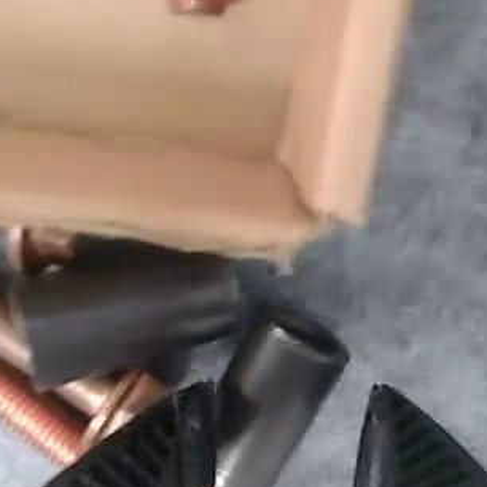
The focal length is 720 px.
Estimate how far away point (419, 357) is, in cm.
13.3
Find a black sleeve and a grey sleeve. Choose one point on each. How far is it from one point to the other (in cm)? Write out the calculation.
Black sleeve: at (129, 320), depth ≈ 11.5 cm
Grey sleeve: at (271, 384), depth ≈ 11.9 cm
Offset across the image ≈ 2.5 cm
Depth offset = 11.9 - 11.5 = 0.4 cm
Total distance = √(offset across the image² + depth offset²) = √(2.5² + 0.4²) = 2.5 cm
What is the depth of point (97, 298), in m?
0.11
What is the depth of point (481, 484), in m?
0.10
